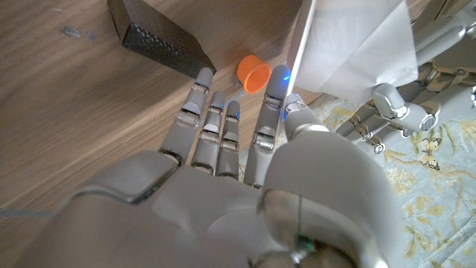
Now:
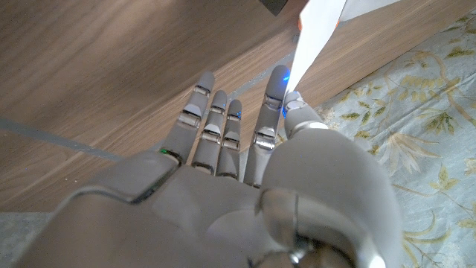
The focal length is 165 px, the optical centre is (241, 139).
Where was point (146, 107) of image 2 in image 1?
[79, 158]
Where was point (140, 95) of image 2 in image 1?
[68, 149]
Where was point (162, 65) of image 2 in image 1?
[94, 119]
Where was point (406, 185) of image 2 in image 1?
hidden
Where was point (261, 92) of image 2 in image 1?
hidden
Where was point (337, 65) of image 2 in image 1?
hidden
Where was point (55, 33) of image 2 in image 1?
out of view
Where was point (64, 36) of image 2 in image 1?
out of view
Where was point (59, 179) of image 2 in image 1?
out of view
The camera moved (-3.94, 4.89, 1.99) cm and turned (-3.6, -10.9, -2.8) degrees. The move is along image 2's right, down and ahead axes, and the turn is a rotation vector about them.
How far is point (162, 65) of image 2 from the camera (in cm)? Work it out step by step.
In image 1: (94, 119)
Lens distortion: small, but non-square pixels can throw off triangulation
Estimated depth ≈ 23.8 cm
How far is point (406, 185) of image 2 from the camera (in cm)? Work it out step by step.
In image 1: hidden, so can't triangulate
Estimated depth ≈ 39.3 cm
